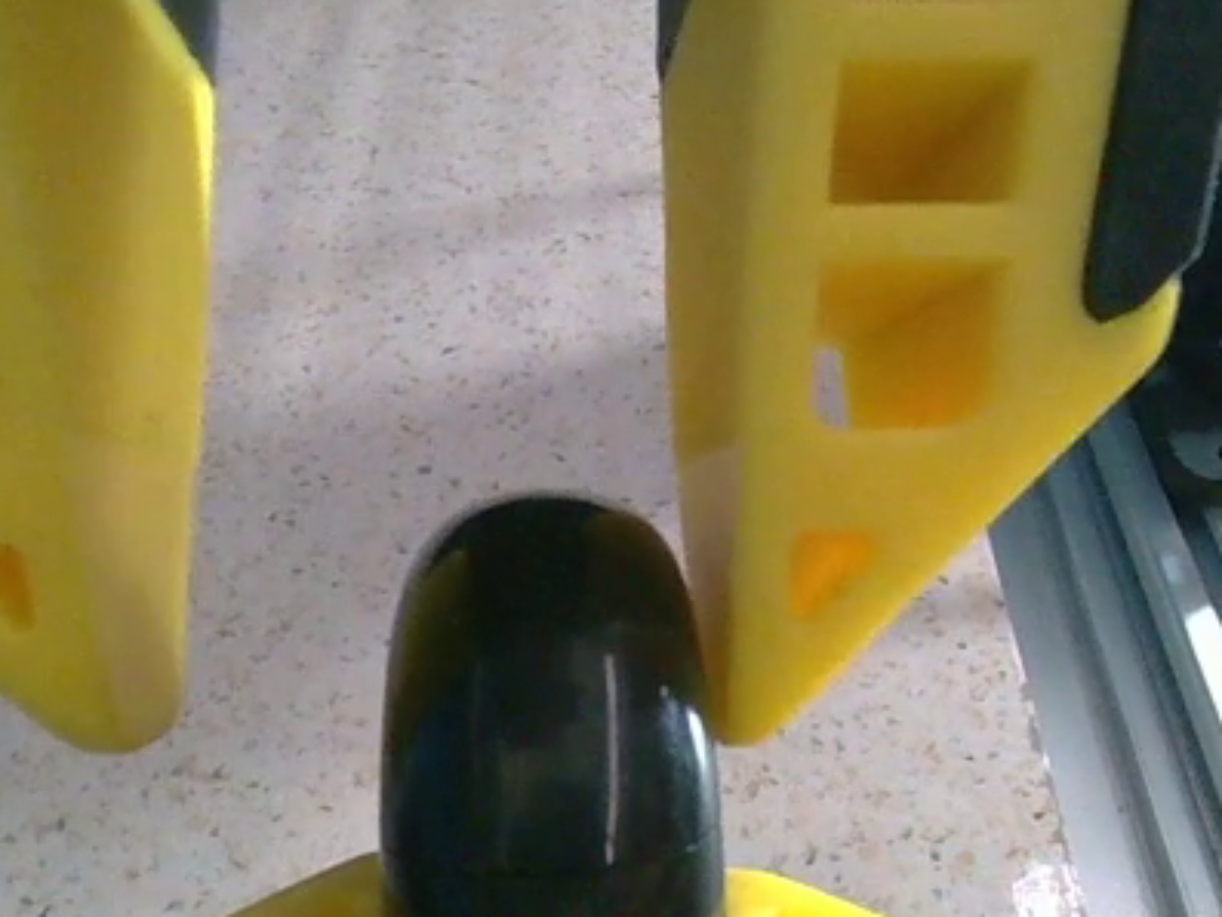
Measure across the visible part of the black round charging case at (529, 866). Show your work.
Physical size ≈ 1.8 cm
Endpoints: (386, 876), (721, 855)
Size in the image = √((721 − 386)² + (876 − 855)²) = 336 px
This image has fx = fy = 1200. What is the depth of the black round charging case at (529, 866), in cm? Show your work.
Distance = focal length × physical size / size in the image = 1200 × 1.8 / 336 = 6.4 cm
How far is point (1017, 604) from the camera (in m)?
0.31
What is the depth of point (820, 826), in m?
0.27
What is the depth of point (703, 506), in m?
0.08
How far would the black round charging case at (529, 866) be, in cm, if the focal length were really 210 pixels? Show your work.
Distance = focal length × physical size / size in the image = 210 × 1.8 / 336 = 1.1 cm
